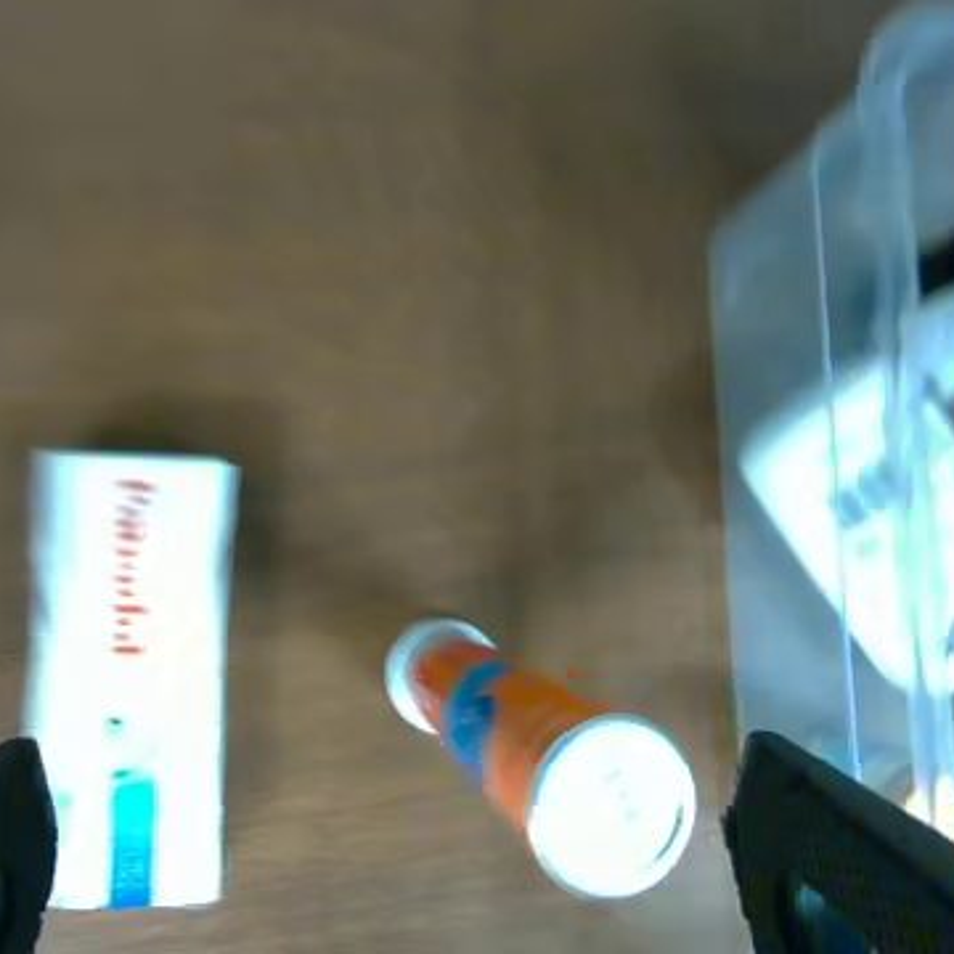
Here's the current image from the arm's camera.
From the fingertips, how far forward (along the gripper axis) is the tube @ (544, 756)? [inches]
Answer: 1.3 in
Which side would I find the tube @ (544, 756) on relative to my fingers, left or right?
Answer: right
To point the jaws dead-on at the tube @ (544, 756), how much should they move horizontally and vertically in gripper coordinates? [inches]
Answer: right 0.9 in / down 1.1 in
